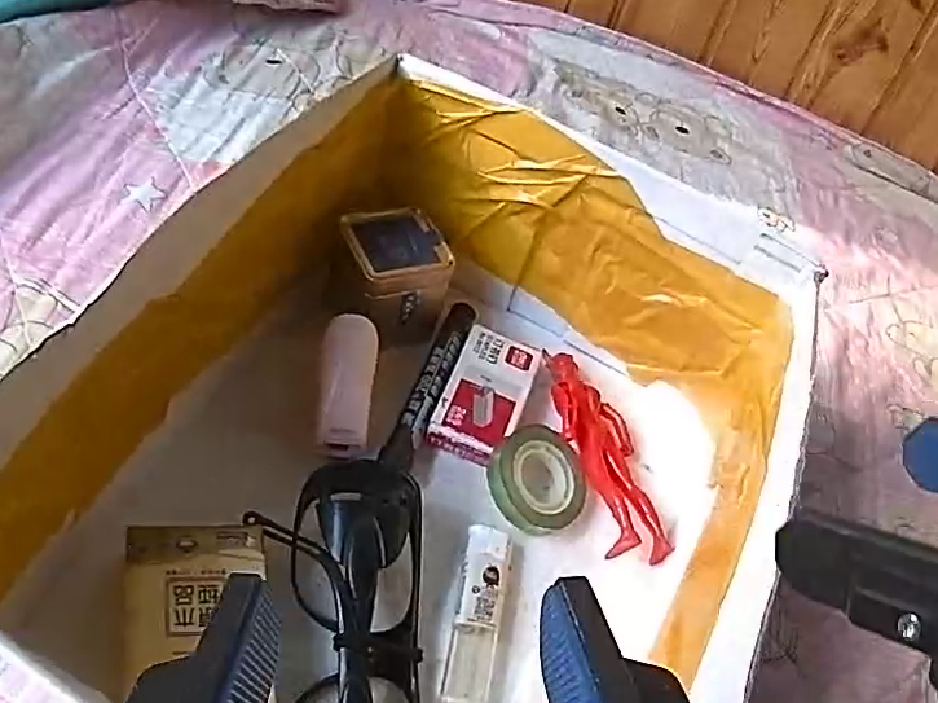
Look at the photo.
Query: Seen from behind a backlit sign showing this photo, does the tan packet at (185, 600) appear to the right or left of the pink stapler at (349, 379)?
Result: right
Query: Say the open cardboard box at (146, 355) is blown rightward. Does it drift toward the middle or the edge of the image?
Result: the middle
